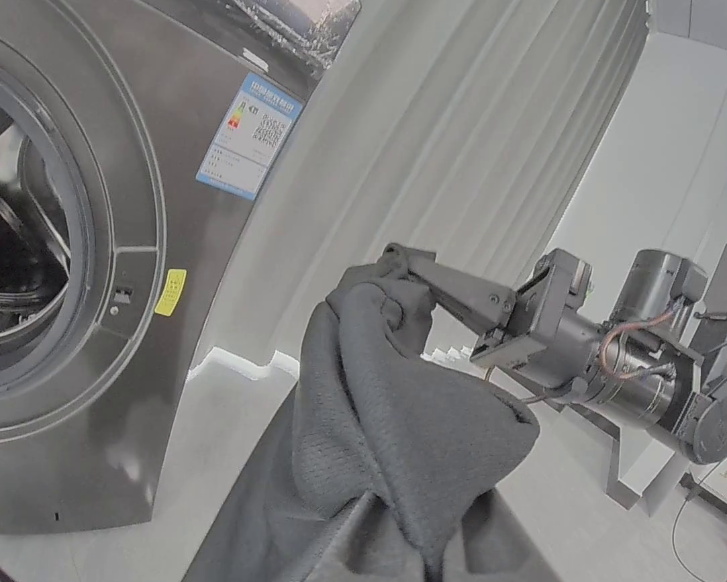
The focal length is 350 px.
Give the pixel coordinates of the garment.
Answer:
[384,441]

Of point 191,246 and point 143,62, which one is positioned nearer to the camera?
point 143,62

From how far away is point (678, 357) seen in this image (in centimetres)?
18.6

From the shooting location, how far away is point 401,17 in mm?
772

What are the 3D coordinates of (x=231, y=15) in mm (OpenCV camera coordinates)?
(-120, -224, 234)

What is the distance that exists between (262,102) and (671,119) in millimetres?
2772

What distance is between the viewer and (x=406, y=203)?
1.12m

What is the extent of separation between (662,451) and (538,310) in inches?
65.88

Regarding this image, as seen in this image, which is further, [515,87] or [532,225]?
[532,225]

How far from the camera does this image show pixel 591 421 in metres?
2.12

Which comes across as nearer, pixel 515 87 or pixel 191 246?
pixel 191 246

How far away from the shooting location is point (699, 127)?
1.52 m

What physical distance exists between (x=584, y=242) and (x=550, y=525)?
1826 mm

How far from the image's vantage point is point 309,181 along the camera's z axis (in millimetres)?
918

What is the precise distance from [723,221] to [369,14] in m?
2.46

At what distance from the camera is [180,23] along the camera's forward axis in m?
0.22

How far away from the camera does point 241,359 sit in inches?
42.52

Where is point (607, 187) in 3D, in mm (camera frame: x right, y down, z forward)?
(1668, -699, 1960)
